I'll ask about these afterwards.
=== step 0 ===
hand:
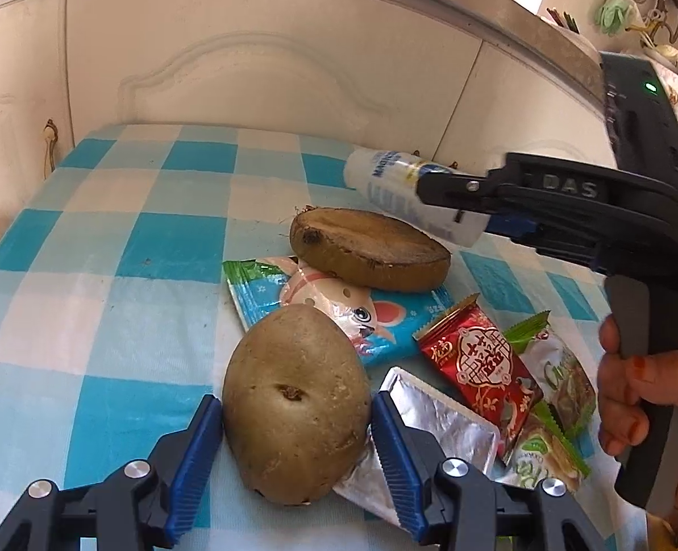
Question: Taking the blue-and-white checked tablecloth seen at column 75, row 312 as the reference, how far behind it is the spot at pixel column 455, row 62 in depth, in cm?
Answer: 16.8 centimetres more distance.

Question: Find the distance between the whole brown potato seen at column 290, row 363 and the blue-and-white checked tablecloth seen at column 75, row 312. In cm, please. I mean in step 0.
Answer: They're about 10.9 centimetres apart.

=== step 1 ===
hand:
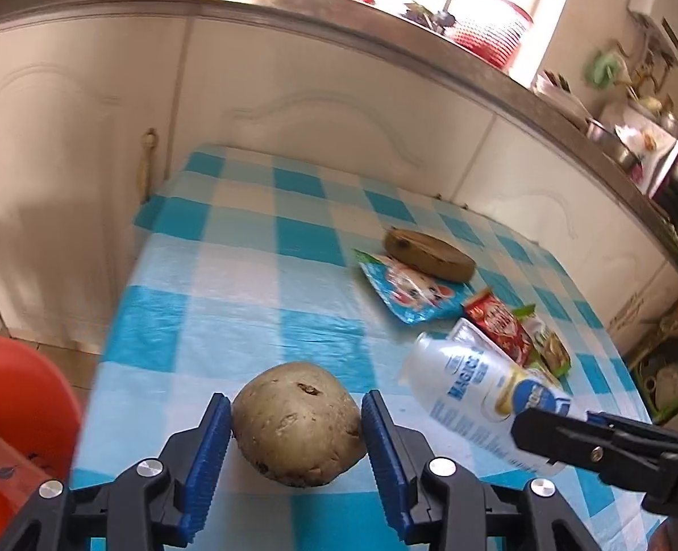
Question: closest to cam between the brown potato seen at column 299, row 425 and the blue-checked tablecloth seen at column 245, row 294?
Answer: The brown potato is closest.

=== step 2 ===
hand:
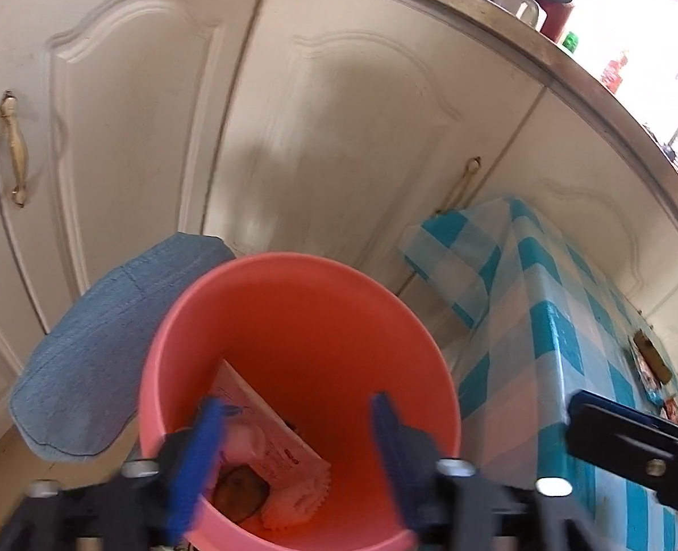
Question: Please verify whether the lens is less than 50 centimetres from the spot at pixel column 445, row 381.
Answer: yes

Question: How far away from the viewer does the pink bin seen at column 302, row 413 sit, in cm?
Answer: The depth is 37.4 centimetres.

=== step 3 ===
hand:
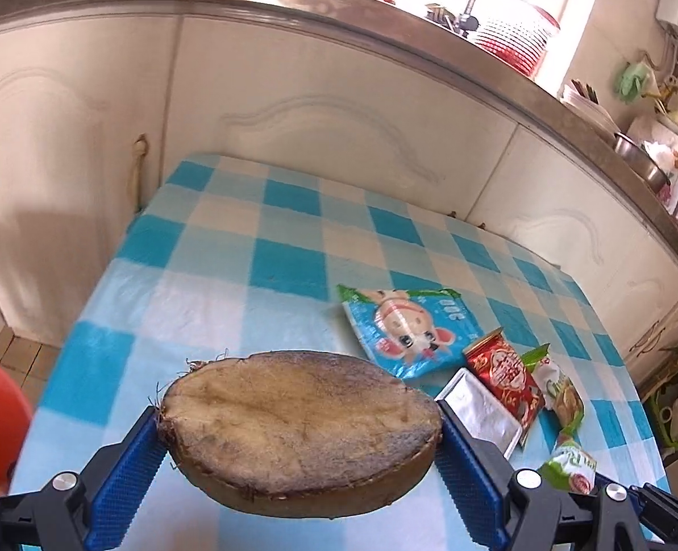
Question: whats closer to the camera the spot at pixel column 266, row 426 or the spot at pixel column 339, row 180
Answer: Should be the spot at pixel column 266, row 426.

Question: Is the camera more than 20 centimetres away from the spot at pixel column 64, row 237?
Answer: yes

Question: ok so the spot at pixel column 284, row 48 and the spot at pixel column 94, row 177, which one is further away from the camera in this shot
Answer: It would be the spot at pixel column 94, row 177.

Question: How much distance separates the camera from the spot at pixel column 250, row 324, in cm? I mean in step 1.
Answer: The depth is 19.5 centimetres.

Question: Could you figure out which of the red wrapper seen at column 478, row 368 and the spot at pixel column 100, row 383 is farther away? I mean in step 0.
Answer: The red wrapper seen at column 478, row 368 lies farther out.

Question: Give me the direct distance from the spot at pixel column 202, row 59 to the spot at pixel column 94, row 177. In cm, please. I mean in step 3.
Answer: The distance is about 21.3 centimetres.

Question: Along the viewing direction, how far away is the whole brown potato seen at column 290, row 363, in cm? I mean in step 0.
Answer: The depth is 11.0 centimetres.

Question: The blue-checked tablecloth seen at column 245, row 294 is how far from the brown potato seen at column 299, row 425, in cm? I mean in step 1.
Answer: Approximately 12.3 centimetres.

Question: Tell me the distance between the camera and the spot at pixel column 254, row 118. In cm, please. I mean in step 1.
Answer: About 38.7 centimetres from the camera.

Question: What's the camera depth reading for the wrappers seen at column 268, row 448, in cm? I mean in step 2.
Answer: Maybe 30.5 centimetres.

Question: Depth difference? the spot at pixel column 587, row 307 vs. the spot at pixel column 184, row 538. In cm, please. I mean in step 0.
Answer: Around 19.7 centimetres deeper.

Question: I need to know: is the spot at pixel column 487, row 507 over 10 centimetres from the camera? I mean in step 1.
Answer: no

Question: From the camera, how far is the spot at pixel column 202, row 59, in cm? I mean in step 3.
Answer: About 29.9 centimetres.

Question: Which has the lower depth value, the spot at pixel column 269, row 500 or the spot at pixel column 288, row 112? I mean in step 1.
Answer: It looks like the spot at pixel column 269, row 500 is nearer.

